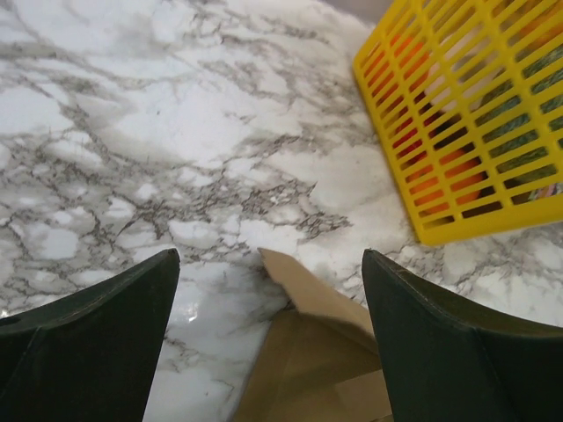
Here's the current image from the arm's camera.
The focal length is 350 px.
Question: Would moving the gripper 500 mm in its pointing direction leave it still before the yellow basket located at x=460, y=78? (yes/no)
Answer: No.

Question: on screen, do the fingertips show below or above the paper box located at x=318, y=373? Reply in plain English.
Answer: In the frame, the fingertips are above the paper box located at x=318, y=373.

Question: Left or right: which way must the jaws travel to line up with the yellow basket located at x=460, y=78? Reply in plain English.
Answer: Right, no doubt.

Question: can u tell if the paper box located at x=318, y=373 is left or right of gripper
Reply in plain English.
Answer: Looks like right.

